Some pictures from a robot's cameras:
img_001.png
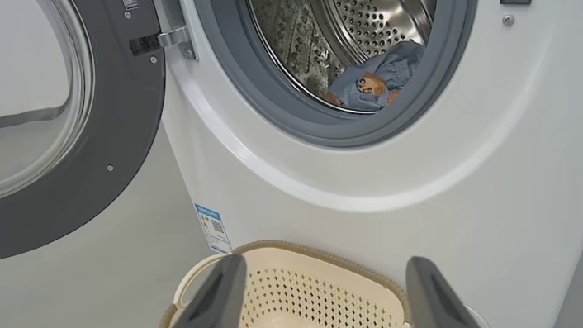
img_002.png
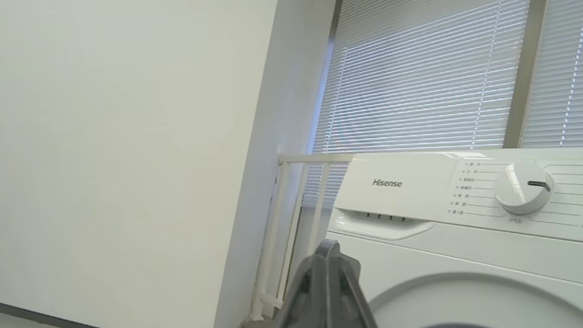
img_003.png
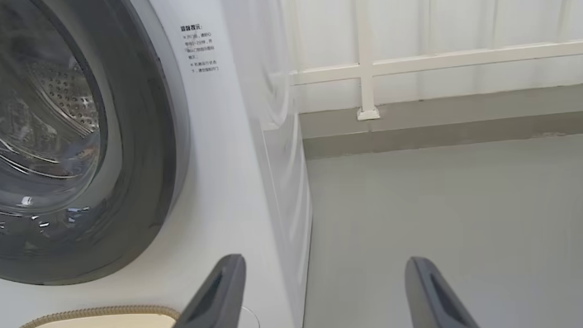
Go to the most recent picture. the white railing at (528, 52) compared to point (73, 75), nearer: point (73, 75)
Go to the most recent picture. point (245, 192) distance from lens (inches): 18.8
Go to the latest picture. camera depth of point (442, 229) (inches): 32.3
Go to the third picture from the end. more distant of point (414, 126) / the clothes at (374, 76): clothes at (374, 76)
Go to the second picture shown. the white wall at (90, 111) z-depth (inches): 64.6
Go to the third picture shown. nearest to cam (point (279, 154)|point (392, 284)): point (279, 154)
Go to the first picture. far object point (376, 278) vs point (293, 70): point (293, 70)
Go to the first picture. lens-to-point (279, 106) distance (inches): 19.6
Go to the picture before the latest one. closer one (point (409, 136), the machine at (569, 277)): machine at (569, 277)
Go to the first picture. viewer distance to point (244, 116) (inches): 21.1
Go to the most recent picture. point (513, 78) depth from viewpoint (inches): 49.2
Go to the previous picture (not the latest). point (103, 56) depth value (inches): 64.9
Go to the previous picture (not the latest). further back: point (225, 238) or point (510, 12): point (225, 238)
